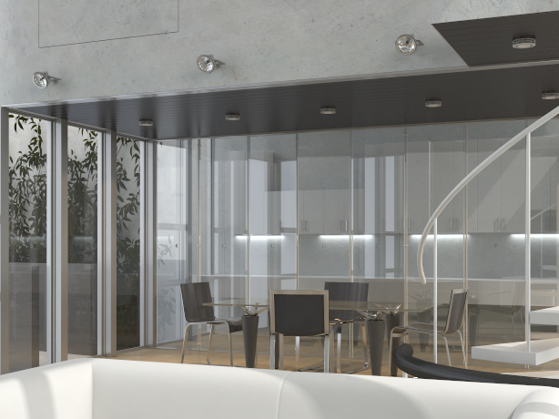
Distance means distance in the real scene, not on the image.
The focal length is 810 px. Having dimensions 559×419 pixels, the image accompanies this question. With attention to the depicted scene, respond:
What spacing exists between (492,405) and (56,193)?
21.3 feet

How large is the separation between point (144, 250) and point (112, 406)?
6.53 meters

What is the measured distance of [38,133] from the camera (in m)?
8.68

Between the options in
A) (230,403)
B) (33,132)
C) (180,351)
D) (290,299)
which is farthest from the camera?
(180,351)

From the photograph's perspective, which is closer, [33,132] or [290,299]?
[290,299]

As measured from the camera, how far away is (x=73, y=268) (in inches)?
360

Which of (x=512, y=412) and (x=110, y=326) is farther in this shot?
(x=110, y=326)

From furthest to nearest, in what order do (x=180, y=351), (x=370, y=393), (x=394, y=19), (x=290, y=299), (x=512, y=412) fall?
(x=180, y=351) > (x=290, y=299) > (x=394, y=19) > (x=370, y=393) > (x=512, y=412)

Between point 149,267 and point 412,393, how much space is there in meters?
7.34

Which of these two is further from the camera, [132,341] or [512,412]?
[132,341]

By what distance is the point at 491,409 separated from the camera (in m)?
3.33

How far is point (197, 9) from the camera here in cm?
718

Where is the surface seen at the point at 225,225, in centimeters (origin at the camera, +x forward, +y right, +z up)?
(1008, -67, -20)

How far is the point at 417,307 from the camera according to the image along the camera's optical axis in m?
7.55

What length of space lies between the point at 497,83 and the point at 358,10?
4.45ft

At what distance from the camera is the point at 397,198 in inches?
362

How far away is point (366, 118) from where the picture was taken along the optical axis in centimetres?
877

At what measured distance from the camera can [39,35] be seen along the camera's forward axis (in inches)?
309

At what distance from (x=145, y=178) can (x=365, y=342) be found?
376cm

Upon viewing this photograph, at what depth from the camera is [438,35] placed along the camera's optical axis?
248 inches

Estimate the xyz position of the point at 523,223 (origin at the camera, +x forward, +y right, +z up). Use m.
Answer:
(8.63, 2.62, -0.15)

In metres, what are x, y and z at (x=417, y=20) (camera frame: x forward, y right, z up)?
(6.38, 1.08, 1.48)

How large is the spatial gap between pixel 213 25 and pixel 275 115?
165cm
